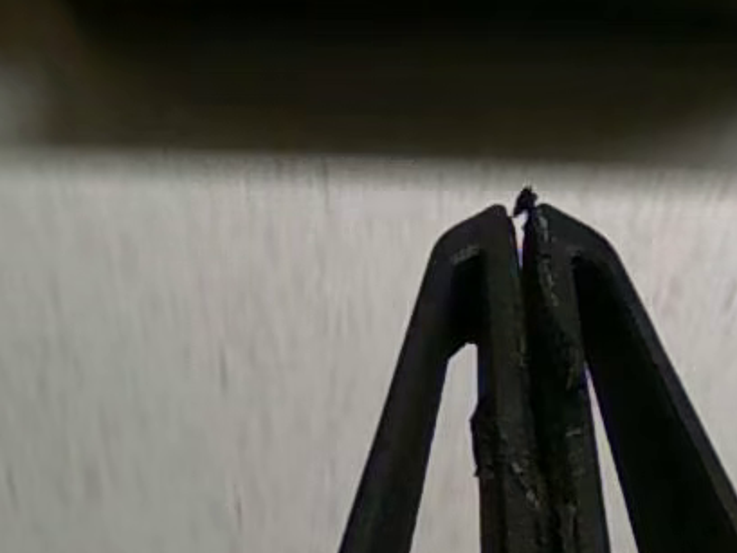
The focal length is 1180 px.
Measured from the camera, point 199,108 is 321 mm away.
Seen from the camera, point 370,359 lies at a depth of 309 mm.
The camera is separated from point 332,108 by 320 mm.
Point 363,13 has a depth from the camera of 307 mm.
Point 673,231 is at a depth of 313 mm.
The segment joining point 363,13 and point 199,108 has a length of 52 mm.
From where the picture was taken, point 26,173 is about 319 mm away.
